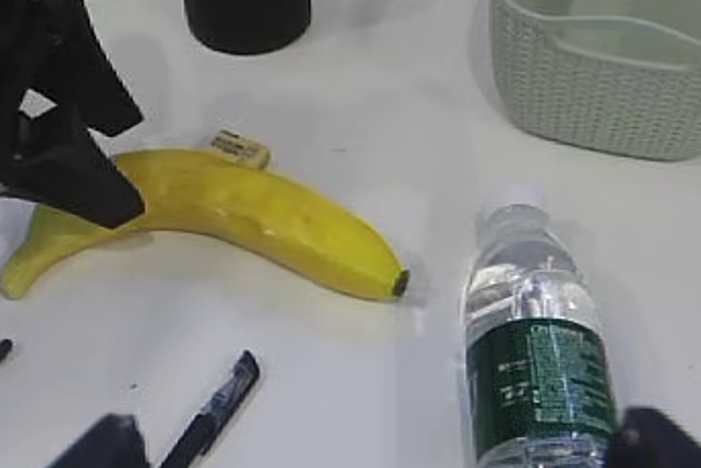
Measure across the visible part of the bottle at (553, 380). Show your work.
Physical size ≈ 5.6 cm
Edges: (469, 385), (608, 378)
Size in pixels = √((608 - 469)² + (385 - 378)²) = 139 px
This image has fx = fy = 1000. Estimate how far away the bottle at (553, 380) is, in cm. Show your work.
Distance = focal length · physical size / size in pixels = 1000 · 5.6 / 139 = 40.3 cm
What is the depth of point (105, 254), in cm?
51.1
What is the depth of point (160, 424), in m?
0.448
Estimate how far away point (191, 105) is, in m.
0.587
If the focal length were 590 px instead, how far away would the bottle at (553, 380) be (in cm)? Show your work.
Distance = focal length · physical size / size in pixels = 590 · 5.6 / 139 = 23.8 cm
